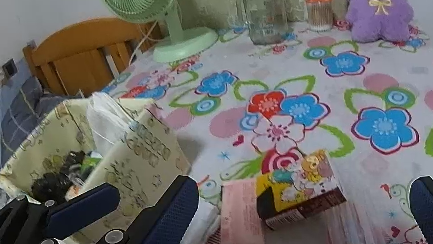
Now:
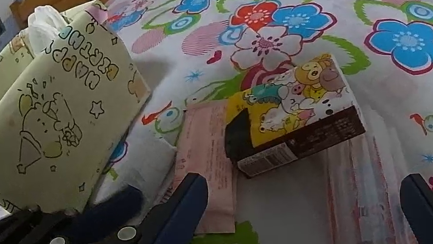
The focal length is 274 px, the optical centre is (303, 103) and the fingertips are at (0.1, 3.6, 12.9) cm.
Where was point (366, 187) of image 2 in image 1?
[351, 234]
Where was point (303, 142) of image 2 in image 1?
[308, 208]
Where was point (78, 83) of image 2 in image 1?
[145, 163]
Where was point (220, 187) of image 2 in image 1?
[254, 234]
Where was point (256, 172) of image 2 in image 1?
[278, 226]
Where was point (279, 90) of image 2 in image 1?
[292, 175]
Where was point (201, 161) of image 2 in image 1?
[239, 218]
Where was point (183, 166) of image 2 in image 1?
[227, 222]
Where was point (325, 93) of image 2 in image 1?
[320, 178]
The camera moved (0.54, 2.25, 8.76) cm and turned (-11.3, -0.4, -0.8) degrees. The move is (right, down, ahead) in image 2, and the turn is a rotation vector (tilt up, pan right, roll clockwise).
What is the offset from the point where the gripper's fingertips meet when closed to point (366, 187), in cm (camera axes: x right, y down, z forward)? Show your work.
Match in image 1: (351, 234)
Lens distortion: too large to triangulate
Estimated depth ~ 14.1 cm
Right of the camera ~ 3.5 cm
Down from the camera ~ 4.6 cm
Offset = (right, down, depth) - fingertips = (3.5, 4.6, 14.1) - (0.1, 3.6, 12.9) = (3.4, 1.0, 1.2) cm
Would the fingertips close on that exact spot? maybe
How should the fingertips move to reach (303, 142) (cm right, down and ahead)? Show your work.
Match in image 1: (308, 208)
Lens distortion: small
Without the rotation = (308, 208) rotated by (11.3, 0.4, 0.8) degrees = (309, 150)
Disparity in y = 150 - 142 = 8 px, too small to triangulate
Estimated depth ~ 13.4 cm
Right of the camera = (x - centre x) * depth / focal length = (303 - 303) * 13.4 / 274 = 0.0 cm
Down from the camera = (y - centre y) * depth / focal length = (142 - 103) * 13.4 / 274 = 1.9 cm
Offset = (right, down, depth) - fingertips = (0.0, 1.9, 13.4) - (0.1, 3.6, 12.9) = (-0.1, -1.7, 0.5) cm
Would the fingertips close on that exact spot? maybe
